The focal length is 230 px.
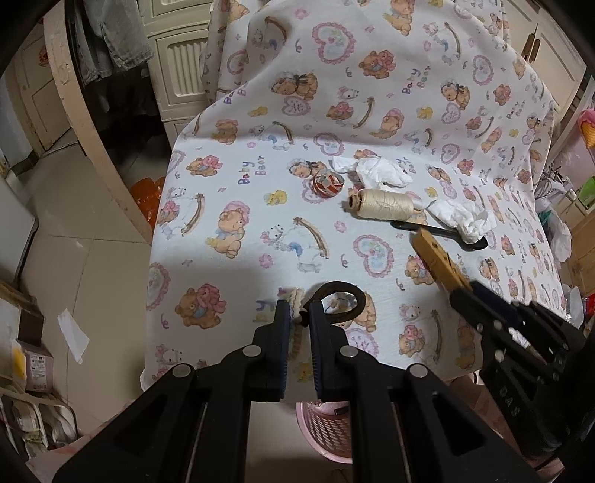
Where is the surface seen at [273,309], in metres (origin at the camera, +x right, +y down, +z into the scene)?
(-0.014, 0.038, 0.139)

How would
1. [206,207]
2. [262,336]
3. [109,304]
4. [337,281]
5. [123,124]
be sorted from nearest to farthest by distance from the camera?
1. [262,336]
2. [337,281]
3. [206,207]
4. [109,304]
5. [123,124]

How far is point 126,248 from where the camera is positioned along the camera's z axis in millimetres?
585

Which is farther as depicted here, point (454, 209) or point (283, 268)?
point (454, 209)

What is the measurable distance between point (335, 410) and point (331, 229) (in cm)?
49.0

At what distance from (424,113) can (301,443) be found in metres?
0.646

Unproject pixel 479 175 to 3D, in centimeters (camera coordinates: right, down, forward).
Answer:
(27.6, -10.9, 24.9)

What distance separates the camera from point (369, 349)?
0.131m

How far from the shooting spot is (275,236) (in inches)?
6.45

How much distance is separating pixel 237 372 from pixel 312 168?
181 mm

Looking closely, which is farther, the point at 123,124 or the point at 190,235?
the point at 123,124

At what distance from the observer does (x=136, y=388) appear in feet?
1.329

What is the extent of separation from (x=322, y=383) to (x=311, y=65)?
19.1 centimetres

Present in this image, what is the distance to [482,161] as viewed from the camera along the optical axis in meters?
0.226

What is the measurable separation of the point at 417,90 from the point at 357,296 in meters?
0.193

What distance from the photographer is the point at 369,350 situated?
5.12 inches

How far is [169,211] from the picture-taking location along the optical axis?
0.164 metres

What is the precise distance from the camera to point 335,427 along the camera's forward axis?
37.2 centimetres

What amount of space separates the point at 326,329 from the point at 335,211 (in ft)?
0.365

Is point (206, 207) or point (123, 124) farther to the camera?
point (123, 124)

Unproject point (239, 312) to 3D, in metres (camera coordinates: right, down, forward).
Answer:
(-0.035, 0.040, 0.135)

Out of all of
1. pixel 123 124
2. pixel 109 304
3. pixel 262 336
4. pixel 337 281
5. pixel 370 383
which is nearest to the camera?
pixel 370 383

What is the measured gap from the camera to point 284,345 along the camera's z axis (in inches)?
3.29
